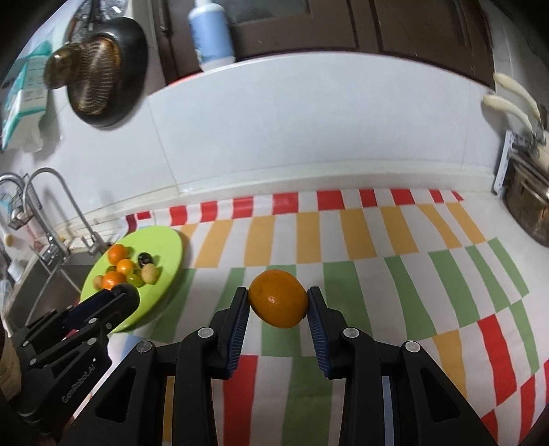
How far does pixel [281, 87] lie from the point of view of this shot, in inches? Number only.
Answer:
10.1
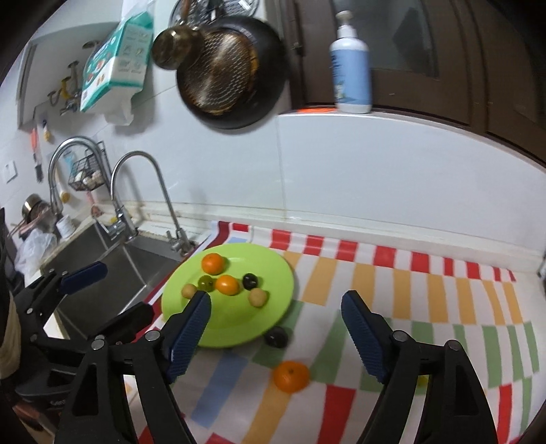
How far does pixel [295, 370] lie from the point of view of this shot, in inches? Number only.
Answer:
7.4
